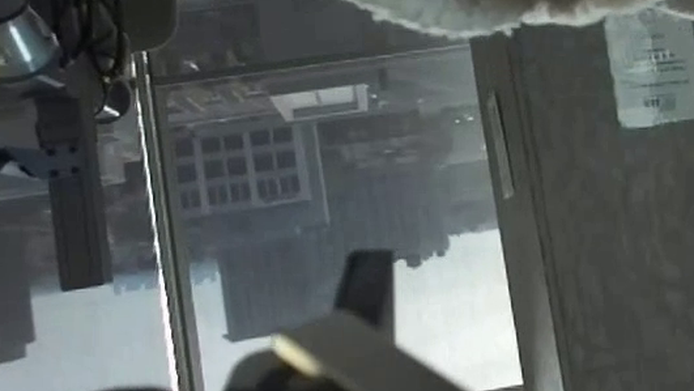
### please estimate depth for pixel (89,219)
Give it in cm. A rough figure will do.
Roughly 178 cm.

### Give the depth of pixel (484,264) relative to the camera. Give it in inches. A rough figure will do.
Roughly 143 in.

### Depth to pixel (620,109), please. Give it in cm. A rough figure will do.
Roughly 233 cm.

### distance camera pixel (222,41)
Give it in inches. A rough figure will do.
Roughly 149 in.

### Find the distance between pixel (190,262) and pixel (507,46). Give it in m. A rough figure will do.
Roughly 1.80 m.

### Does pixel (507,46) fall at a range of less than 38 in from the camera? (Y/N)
N.

